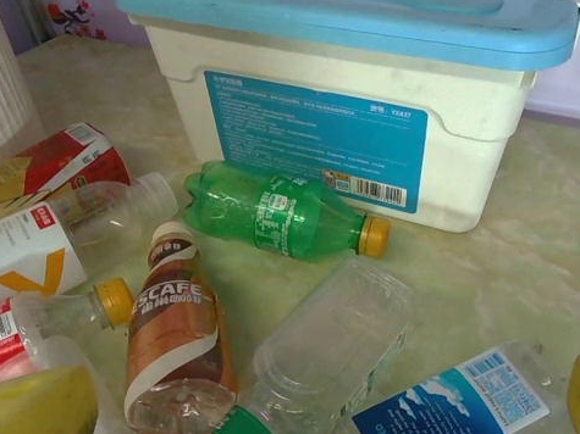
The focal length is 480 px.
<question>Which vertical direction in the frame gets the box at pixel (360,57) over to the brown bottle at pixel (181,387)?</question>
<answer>down</answer>
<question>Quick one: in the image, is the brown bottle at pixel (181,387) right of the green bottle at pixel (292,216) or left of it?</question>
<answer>left</answer>
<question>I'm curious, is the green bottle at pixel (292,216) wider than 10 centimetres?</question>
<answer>no</answer>
